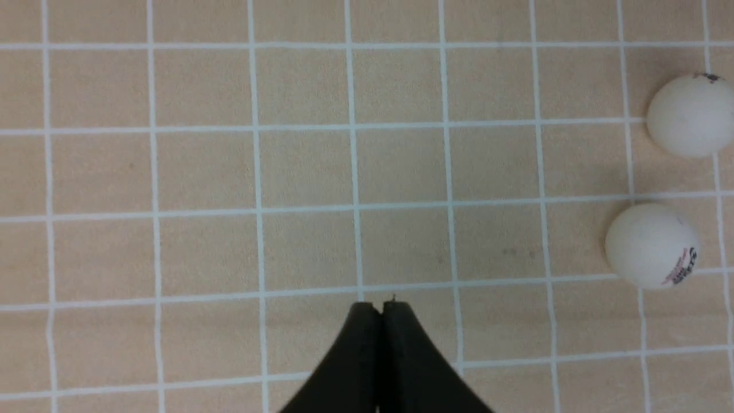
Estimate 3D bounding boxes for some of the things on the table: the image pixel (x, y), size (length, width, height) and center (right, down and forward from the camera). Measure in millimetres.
white ping pong ball: [651, 246]; [37, 30, 41]; [128, 19, 245] mm

